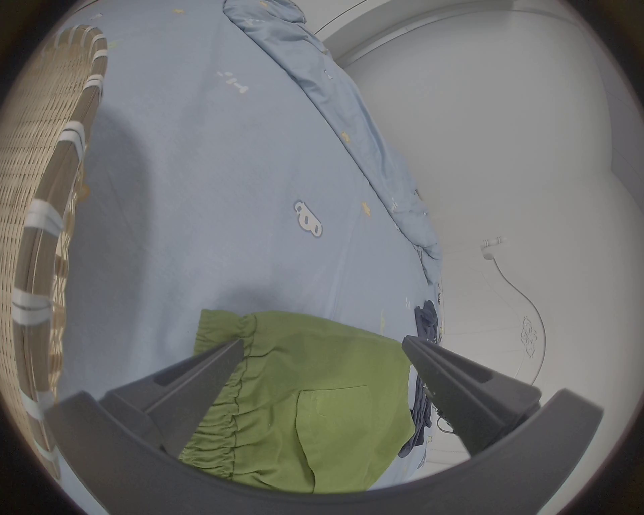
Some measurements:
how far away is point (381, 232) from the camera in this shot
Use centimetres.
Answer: 41 centimetres
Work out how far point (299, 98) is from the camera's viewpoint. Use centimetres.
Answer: 27 centimetres
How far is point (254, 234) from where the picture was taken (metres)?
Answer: 0.15 metres
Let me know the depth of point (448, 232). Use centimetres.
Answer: 129 centimetres
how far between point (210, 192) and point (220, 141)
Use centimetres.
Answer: 6 centimetres
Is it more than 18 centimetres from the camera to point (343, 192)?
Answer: yes
